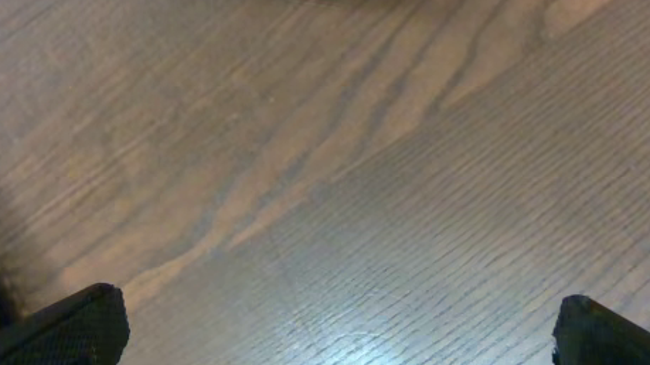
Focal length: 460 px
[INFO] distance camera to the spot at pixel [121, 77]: 283 millimetres
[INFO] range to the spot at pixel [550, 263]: 257 millimetres
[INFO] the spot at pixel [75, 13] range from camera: 284 millimetres
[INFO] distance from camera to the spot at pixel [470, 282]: 263 millimetres
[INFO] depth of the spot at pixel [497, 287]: 261 millimetres
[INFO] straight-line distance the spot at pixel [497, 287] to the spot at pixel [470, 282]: 15 millimetres
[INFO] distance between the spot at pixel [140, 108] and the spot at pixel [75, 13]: 74 millimetres
